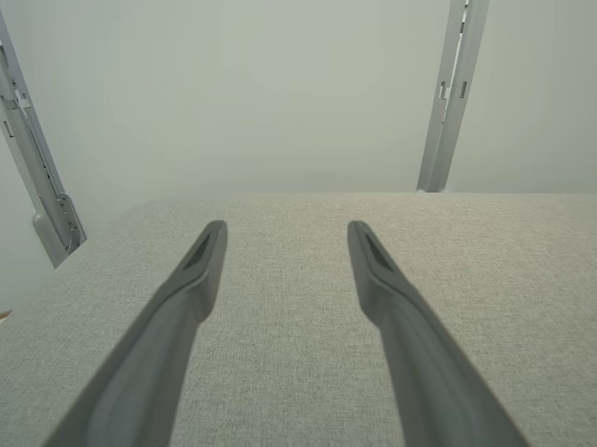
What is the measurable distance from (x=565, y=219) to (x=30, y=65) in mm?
1049

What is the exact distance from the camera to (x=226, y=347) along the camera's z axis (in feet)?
0.786

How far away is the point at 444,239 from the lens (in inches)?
14.19

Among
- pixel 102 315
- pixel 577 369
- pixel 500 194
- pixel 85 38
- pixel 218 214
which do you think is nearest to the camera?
pixel 577 369

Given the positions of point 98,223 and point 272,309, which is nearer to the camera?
point 272,309

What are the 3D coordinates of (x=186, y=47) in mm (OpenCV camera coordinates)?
(-240, -380, 619)

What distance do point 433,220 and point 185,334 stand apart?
386 mm

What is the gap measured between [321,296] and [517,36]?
0.707 meters

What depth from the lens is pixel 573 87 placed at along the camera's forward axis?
677 mm

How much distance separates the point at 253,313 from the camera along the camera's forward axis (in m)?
0.266

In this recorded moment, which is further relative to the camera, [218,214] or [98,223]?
[98,223]

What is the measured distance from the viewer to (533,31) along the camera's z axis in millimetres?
620

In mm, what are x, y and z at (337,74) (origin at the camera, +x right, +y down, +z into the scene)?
(85, -325, 657)

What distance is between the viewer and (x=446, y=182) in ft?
2.610

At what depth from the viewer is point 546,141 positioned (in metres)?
0.740

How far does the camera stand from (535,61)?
648 mm

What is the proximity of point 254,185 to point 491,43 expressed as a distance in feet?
1.979

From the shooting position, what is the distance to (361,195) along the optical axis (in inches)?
18.84

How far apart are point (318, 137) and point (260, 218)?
388 millimetres

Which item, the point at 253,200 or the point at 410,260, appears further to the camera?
the point at 253,200

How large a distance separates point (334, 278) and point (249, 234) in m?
0.125

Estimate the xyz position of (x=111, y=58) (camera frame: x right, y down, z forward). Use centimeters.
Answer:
(-41.4, -36.8, 62.2)

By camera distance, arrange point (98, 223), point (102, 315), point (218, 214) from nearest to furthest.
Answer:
point (102, 315)
point (218, 214)
point (98, 223)
